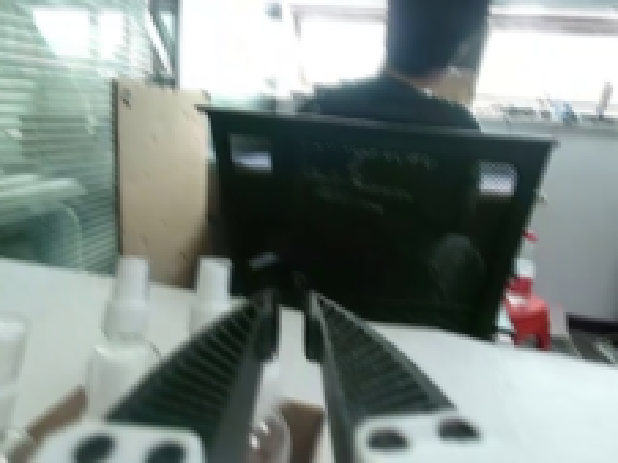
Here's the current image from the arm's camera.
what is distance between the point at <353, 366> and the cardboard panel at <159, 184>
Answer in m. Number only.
1.193
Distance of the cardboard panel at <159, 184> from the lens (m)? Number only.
1.209
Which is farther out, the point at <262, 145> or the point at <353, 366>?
point at <262, 145>
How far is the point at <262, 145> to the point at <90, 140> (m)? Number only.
0.696
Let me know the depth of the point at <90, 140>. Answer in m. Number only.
1.110
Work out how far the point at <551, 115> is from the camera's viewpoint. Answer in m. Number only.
2.038
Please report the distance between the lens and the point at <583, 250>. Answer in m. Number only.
1.971
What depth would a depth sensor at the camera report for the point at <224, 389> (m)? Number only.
0.090
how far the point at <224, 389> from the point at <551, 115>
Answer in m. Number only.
2.333
